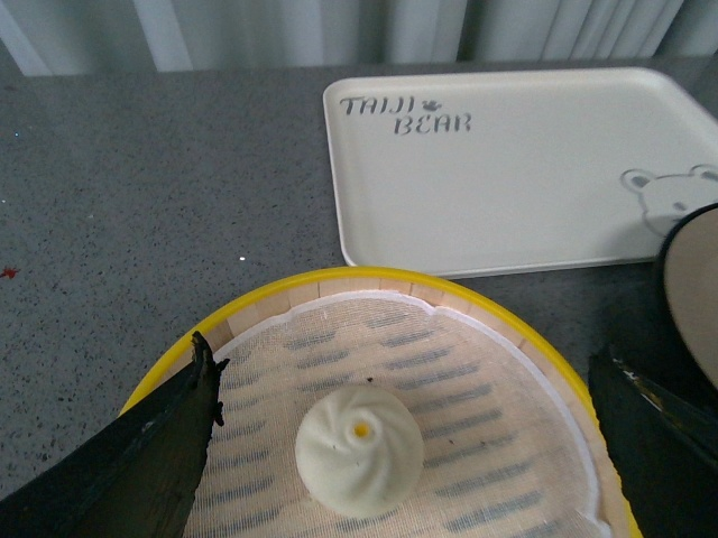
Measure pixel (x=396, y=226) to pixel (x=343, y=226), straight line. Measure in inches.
approx. 1.6 in
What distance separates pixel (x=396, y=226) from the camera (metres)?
approx. 0.349 m
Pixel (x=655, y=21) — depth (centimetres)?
approx. 51.4 cm
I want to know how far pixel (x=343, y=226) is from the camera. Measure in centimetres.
approx. 34.0 cm
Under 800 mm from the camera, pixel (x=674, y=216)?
yes
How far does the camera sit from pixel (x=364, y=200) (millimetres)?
approx. 368 mm
